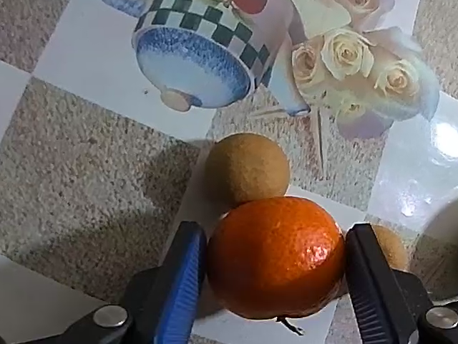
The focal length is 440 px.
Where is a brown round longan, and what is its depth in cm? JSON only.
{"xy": [247, 169], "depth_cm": 13.3}
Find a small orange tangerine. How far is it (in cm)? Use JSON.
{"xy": [275, 255], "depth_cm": 10.5}
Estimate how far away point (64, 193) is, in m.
0.135
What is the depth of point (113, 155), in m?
0.143
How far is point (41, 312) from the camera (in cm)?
12.4
